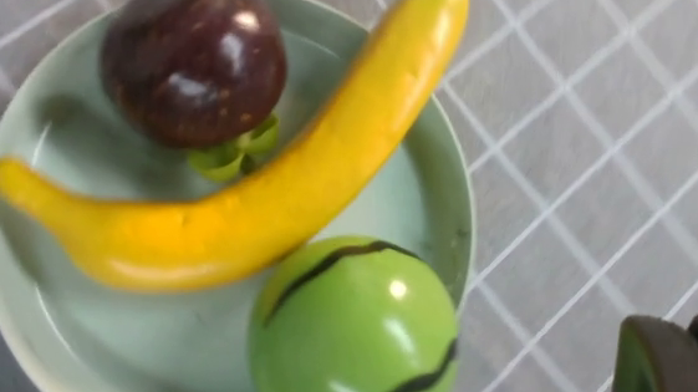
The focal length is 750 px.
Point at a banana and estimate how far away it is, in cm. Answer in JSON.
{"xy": [214, 239], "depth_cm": 26.7}
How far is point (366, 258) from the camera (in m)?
0.245
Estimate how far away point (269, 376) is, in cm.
24.3
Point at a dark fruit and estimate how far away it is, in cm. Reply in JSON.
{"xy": [192, 59], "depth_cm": 25.5}
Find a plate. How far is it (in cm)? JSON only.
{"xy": [147, 370], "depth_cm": 28.9}
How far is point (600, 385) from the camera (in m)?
0.341
